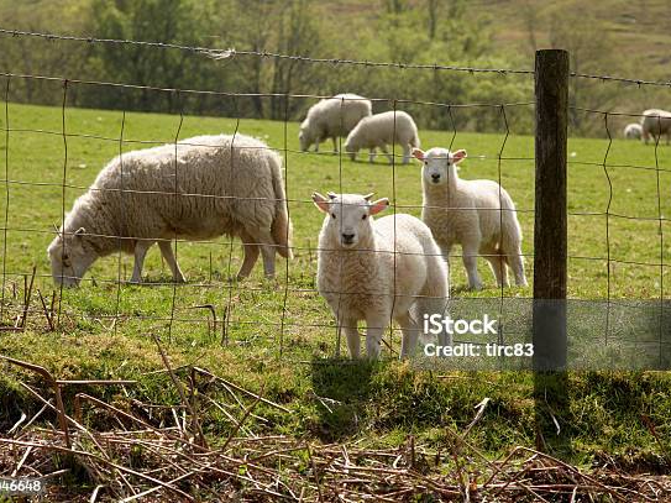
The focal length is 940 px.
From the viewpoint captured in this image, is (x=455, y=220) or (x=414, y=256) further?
(x=455, y=220)

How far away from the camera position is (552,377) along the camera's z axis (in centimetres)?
585

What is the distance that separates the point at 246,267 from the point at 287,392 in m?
6.50

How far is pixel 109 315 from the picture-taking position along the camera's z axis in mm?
7350

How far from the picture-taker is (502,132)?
42144 mm

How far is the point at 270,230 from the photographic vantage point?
12263 mm

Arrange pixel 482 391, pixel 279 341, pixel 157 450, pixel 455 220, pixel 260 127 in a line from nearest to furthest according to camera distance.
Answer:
pixel 157 450
pixel 482 391
pixel 279 341
pixel 455 220
pixel 260 127

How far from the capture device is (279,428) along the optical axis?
533 cm

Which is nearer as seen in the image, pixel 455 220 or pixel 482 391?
pixel 482 391

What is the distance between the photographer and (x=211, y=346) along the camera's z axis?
20.7ft

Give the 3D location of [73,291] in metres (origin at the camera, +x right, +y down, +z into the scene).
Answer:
(-2.49, 0.38, 8.97)

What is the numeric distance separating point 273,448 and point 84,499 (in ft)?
3.38

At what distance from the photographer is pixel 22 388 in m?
5.37

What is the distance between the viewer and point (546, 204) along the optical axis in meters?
5.85

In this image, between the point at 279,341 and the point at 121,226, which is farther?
the point at 121,226

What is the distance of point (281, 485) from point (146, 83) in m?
50.6

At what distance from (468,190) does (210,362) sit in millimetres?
5707

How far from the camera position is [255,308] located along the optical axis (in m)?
8.63

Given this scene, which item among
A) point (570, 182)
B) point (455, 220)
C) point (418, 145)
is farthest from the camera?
point (418, 145)

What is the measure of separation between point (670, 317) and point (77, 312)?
14.4 feet

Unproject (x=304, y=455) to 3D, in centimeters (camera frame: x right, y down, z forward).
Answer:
(-16, 107, 495)

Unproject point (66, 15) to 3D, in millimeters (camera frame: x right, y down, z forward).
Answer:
(-17847, -15637, 62575)

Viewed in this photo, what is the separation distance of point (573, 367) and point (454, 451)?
148 cm
